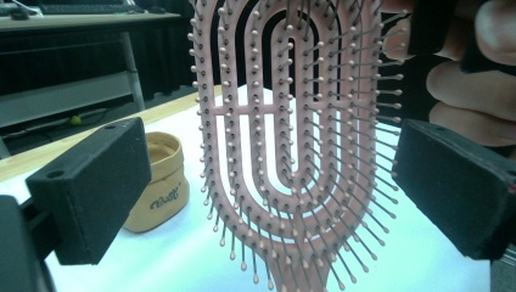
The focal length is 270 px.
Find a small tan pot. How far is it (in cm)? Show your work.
Pixel: (163, 198)
Opposite edges: (152, 227), (174, 136)
Size in pixels = √((174 − 152)² + (227 − 136)²) = 94 px
True size ≈ 9.8 cm
Depth = focal length × true size ÷ size in pixels = 270 × 9.8 ÷ 94 = 28.1 cm
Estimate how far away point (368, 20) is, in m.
0.105
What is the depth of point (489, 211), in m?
0.062
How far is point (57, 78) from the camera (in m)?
1.493
